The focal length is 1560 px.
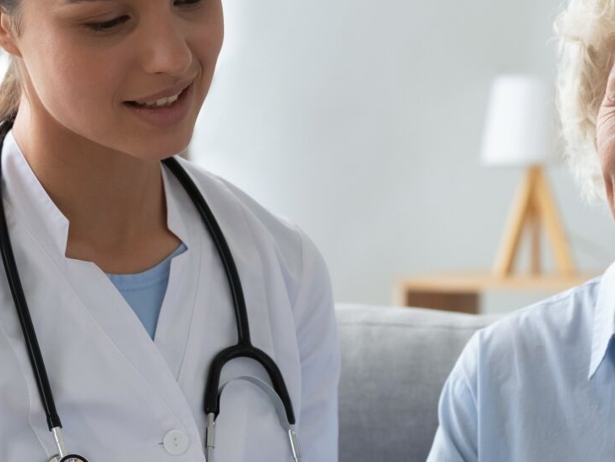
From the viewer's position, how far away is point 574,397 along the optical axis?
1.49 meters

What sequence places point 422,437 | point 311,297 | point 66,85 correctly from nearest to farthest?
point 66,85 → point 311,297 → point 422,437

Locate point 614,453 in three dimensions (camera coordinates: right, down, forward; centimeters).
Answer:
(29, 21, 146)

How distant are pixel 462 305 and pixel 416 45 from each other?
84cm

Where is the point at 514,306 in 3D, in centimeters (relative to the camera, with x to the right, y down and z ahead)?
(62, 23, 463)

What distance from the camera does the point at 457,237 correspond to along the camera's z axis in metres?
4.74

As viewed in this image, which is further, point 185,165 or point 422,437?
point 422,437

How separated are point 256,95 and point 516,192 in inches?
34.7

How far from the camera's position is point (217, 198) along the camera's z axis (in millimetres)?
1498

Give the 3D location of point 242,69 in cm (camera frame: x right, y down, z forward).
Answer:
(-20, -50, 495)

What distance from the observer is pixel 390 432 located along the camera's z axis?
1.84 m

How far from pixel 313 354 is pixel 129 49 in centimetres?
38

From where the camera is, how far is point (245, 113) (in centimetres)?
496

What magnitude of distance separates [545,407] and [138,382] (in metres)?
0.41

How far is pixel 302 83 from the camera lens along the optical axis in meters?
4.87

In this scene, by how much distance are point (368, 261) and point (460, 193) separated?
14.1 inches

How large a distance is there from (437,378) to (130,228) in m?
0.55

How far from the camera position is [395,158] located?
478 centimetres

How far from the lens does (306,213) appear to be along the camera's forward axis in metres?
4.89

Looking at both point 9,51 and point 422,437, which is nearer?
point 9,51

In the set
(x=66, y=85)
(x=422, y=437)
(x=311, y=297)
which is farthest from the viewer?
(x=422, y=437)

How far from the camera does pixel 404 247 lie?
4796mm

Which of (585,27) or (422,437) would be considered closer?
(585,27)
